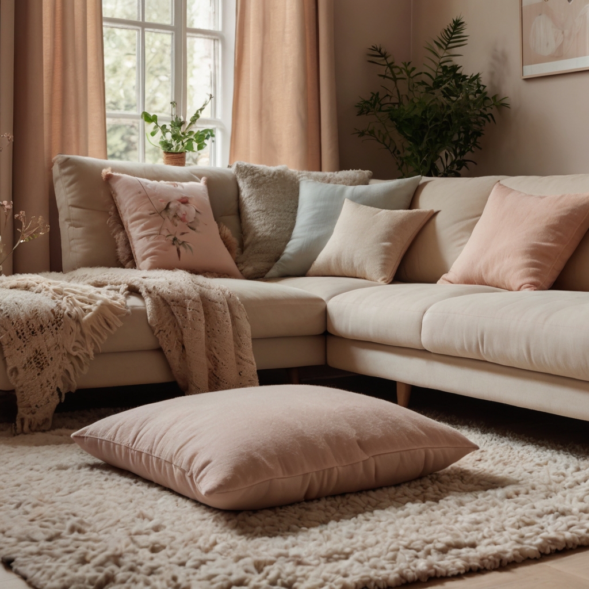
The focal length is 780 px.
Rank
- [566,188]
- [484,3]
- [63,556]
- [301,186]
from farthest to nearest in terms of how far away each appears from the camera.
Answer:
1. [484,3]
2. [301,186]
3. [566,188]
4. [63,556]

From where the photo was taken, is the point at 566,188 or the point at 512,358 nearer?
the point at 512,358

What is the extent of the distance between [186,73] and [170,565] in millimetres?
3317

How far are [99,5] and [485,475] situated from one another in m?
2.84

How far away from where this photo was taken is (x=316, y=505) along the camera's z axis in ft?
5.43

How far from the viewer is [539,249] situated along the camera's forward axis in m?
2.60

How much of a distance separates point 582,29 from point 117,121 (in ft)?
7.56

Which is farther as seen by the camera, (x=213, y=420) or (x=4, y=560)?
(x=213, y=420)

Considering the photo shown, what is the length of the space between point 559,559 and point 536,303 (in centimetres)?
90

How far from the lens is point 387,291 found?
2.71 metres

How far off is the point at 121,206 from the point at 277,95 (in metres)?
1.43

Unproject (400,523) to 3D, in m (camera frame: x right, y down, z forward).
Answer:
(0.21, 0.45, 1.54)

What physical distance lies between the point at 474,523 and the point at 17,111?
2.69 meters

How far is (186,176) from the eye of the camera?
3361 millimetres

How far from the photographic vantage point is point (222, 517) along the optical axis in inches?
62.3

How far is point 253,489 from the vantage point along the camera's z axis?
1.54m

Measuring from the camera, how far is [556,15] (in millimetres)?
3662

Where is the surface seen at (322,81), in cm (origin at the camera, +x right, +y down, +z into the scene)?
(15, -116, 424)

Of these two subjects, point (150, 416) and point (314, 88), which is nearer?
point (150, 416)

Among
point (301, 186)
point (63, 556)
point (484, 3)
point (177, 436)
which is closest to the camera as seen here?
point (63, 556)

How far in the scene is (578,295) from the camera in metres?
2.32

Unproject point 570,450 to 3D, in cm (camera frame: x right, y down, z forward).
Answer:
(77, 44, 217)

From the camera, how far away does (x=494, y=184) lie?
307cm
